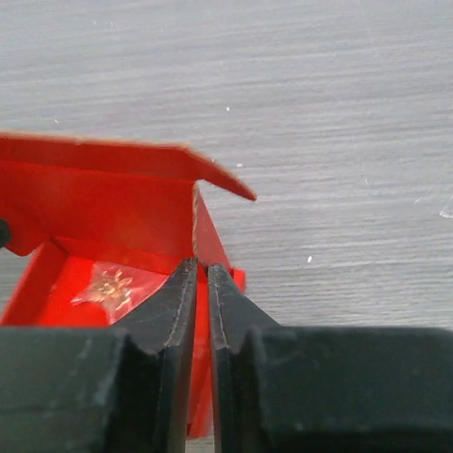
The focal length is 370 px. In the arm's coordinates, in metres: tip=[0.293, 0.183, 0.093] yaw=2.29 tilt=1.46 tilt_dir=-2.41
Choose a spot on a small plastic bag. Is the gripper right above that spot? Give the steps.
Small plastic bag: pixel (118, 288)
Where the gripper would land: (222, 332)
Offset right in the image ≈ -0.063 m
Offset up in the image ≈ 0.027 m
Image right, in the arm's axes = (cos(yaw), sin(yaw)) = (cos(2.29), sin(2.29)) = (-0.659, 0.752)
Image up, in the arm's axes = (-sin(yaw), cos(yaw)) = (-0.752, -0.659)
Move = offset right × image right + offset up × image up = -0.063 × (-0.659, 0.752) + 0.027 × (-0.752, -0.659) = (0.021, -0.065) m
Goal = tip + move = (0.293, 0.183) + (0.021, -0.065) = (0.314, 0.118) m
Length of the move = √(0.021² + (-0.065)²) = 0.068 m
Lined up (within 0.02 m)? 0.068 ≥ 0.02, so no
